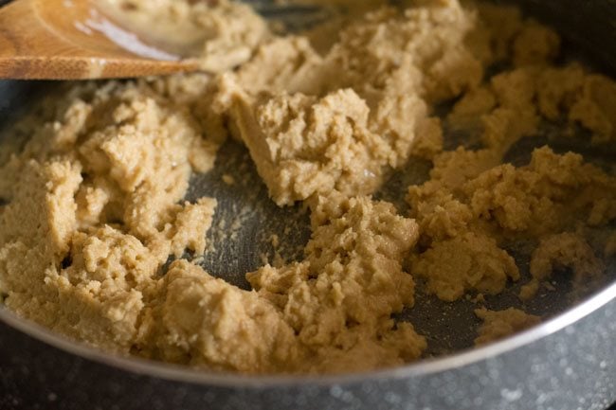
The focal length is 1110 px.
Query: How far is the spot at 468,22 from me, looking through this camera?
Result: 485 mm
Query: Relative to the camera, is the brown flour crumb at pixel 563,258 farther off than the spot at 355,48? Return a boolean.
Result: False
Query: What distance is the spot at 65,267 from the camera at?
Result: 417 mm
Query: Could you estimate how far the spot at 2,139 is from the camera?
Result: 470 mm
